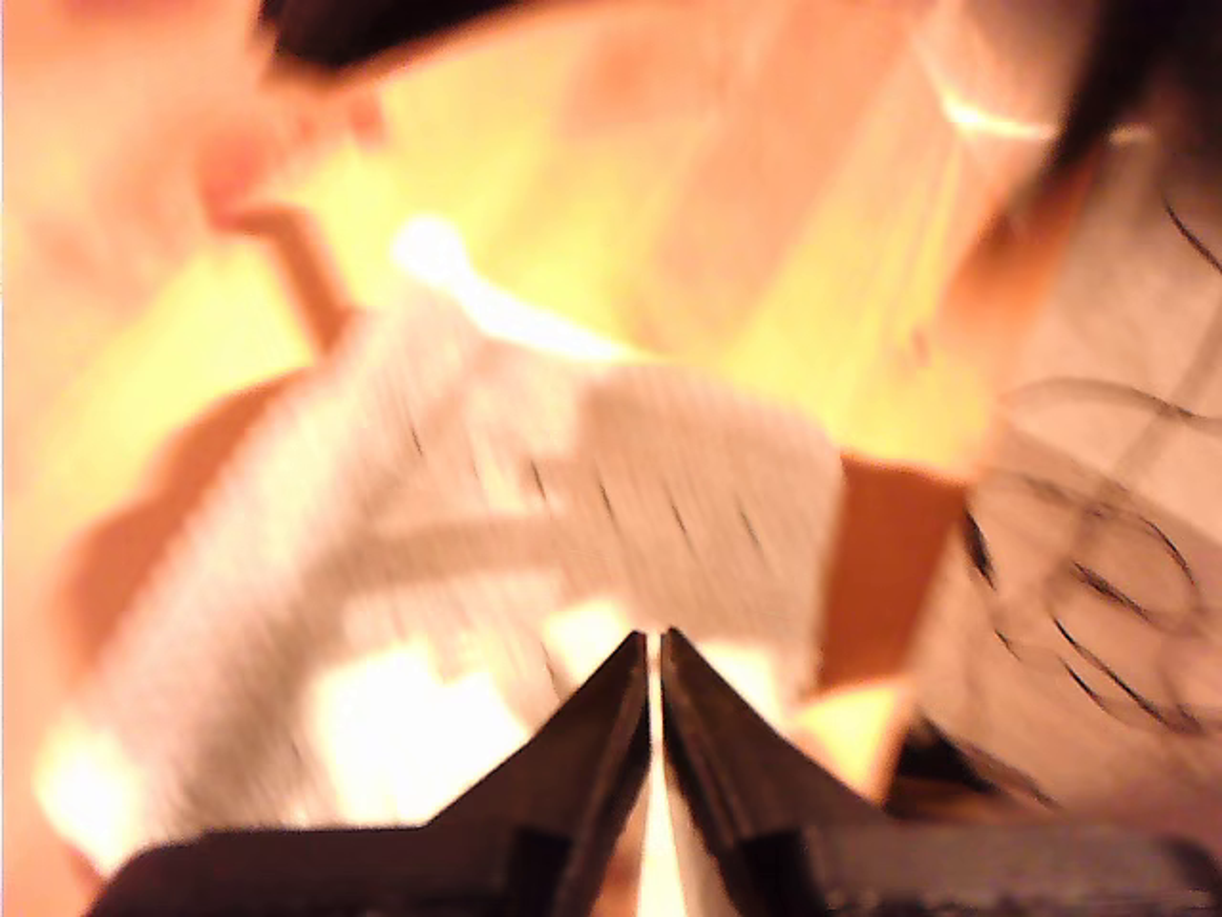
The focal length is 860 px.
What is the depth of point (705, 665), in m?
0.117
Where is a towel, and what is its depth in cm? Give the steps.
Location: (575, 554)
Endpoints: (125, 619), (822, 432)
Apparent span = √((822 − 125)² + (619 − 432)²) = 722 px
Actual span ≈ 20.5 cm
Depth = focal length × actual span / apparent span = 860 × 20.5 / 722 = 24.4 cm
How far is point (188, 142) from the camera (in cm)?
28.0
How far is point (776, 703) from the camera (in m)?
0.236
